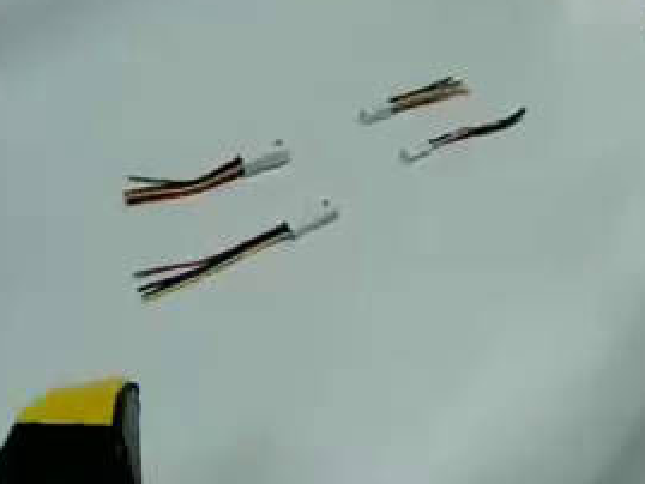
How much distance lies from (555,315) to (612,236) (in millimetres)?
66

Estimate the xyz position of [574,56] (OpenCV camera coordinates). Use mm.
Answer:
(202, -148, 352)

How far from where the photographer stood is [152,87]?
1.036 feet

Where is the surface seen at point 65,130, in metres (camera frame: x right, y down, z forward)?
(-0.167, -0.062, 0.289)

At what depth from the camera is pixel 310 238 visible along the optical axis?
9.35 inches

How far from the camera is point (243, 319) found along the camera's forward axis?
210mm

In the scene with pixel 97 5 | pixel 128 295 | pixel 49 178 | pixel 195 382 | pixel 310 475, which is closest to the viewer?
pixel 310 475

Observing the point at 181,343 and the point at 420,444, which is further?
the point at 181,343

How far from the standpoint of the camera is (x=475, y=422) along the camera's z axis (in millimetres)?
178

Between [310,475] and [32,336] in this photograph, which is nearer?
[310,475]

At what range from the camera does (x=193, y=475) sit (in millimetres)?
168

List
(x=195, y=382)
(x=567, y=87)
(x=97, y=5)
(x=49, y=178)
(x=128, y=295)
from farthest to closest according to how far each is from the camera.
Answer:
(x=97, y=5) → (x=567, y=87) → (x=49, y=178) → (x=128, y=295) → (x=195, y=382)

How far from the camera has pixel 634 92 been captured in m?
0.321

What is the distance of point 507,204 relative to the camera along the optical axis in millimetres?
249

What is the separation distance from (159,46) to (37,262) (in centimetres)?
20.1

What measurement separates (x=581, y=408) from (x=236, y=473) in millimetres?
135

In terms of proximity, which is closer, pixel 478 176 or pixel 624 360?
pixel 624 360

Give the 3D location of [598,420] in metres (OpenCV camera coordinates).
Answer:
(0.105, 0.077, 0.173)

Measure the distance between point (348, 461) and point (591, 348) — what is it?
11.3cm

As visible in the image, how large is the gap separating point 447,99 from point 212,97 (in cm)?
15.2

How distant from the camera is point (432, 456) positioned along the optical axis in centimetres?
17.1

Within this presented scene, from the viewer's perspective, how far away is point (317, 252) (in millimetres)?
232

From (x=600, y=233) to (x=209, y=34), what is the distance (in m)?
0.308
